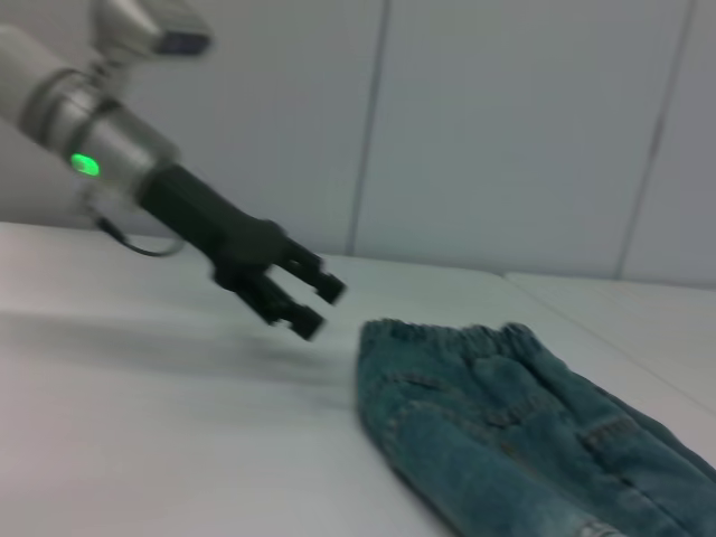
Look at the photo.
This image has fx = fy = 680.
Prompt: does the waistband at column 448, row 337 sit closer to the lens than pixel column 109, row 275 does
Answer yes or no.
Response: yes

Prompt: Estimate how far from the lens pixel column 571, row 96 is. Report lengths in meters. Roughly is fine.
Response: It's 0.82 meters away.

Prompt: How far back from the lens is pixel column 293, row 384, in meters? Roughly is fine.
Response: It's roughly 0.46 meters from the lens.

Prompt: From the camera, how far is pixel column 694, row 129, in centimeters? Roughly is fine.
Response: Roughly 88 centimeters.

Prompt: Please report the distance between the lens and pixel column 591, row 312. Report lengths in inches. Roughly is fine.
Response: Pixel column 591, row 312 sits about 30 inches away.

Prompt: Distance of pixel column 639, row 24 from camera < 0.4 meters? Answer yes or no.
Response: no

